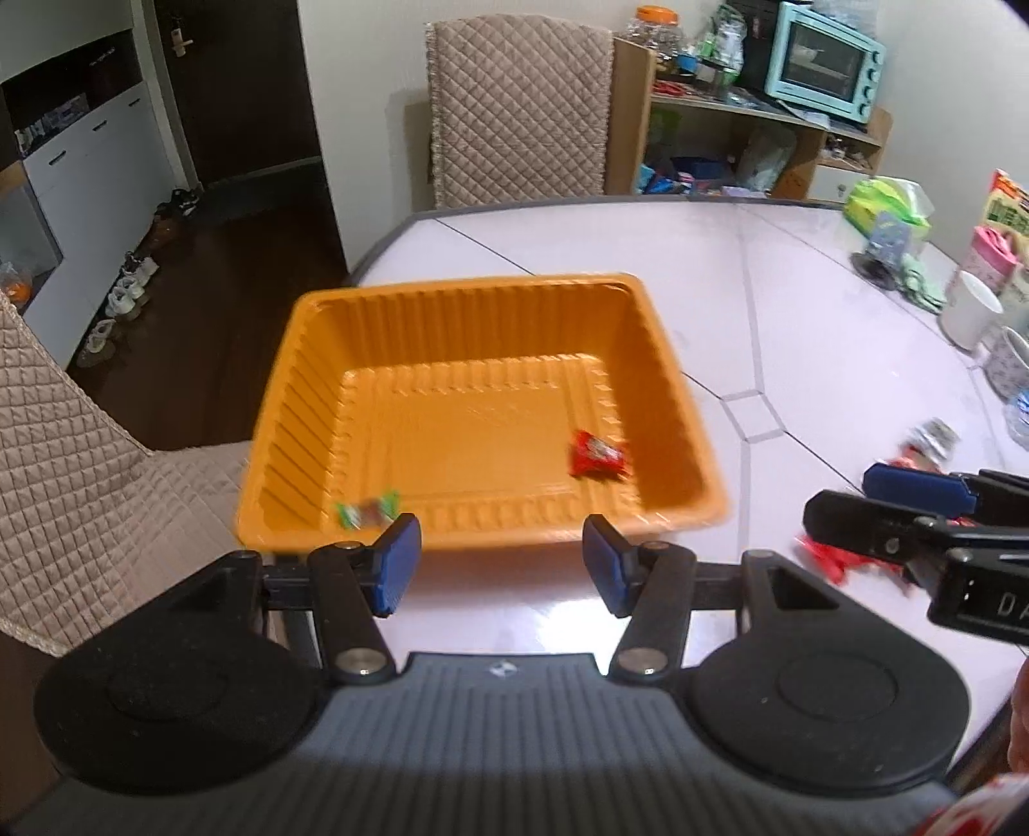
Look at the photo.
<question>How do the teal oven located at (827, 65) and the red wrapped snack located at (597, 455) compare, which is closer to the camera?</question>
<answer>the red wrapped snack</answer>
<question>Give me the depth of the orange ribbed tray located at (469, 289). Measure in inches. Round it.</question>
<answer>around 14 in</answer>
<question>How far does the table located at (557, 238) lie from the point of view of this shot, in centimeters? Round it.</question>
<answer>around 53 cm</answer>
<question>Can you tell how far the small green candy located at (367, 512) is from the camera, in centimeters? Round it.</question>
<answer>around 30 cm</answer>
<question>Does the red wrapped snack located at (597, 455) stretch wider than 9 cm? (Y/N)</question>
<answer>N</answer>
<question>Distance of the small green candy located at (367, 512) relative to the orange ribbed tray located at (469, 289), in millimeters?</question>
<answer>around 181 mm</answer>
